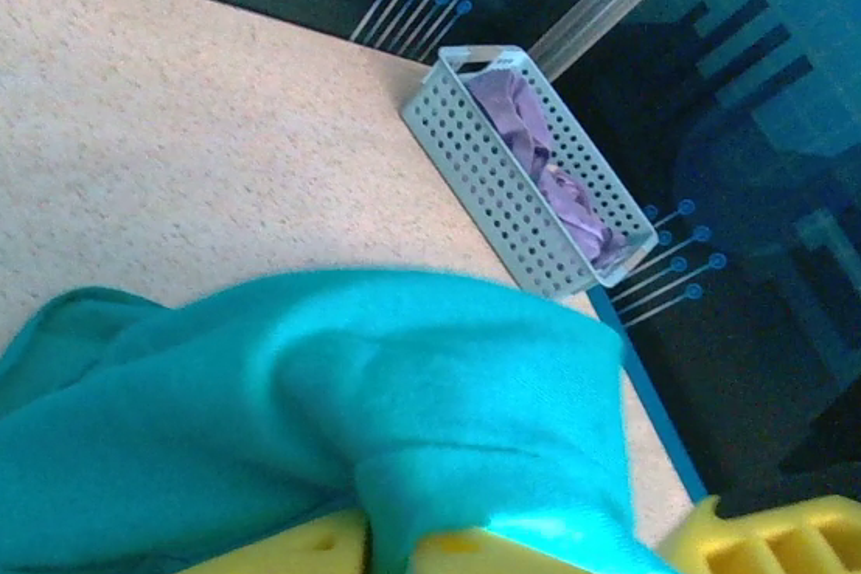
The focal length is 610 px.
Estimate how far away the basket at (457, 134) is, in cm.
60.8
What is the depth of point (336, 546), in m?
0.077
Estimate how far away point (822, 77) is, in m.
0.601
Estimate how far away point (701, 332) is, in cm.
70.2
